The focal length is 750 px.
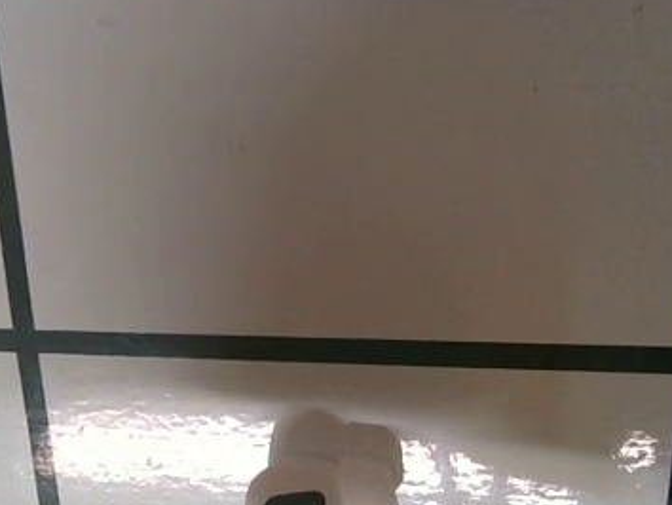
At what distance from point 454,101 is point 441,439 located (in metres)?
0.049

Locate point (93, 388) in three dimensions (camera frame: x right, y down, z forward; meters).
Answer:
(-0.039, 0.022, 0.117)

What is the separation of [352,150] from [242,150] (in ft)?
0.051

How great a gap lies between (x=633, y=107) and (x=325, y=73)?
0.128 ft

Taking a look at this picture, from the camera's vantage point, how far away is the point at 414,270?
10.6 cm

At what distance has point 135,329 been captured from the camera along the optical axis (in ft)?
0.373

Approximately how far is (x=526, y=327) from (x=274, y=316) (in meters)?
0.036

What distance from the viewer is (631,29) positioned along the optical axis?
96mm

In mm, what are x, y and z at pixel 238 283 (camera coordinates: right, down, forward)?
(-15, 5, 110)

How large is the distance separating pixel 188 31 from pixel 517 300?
0.058 m

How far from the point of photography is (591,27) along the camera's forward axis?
97mm

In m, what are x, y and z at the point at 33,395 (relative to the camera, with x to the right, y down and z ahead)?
(-0.050, 0.024, 0.119)

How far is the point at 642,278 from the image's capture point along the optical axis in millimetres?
103

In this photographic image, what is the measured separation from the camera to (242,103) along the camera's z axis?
4.08 inches

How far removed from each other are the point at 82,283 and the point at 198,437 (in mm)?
30

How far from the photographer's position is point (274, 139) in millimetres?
104

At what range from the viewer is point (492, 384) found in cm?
10.9

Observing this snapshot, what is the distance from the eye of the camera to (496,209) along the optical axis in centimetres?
10.3
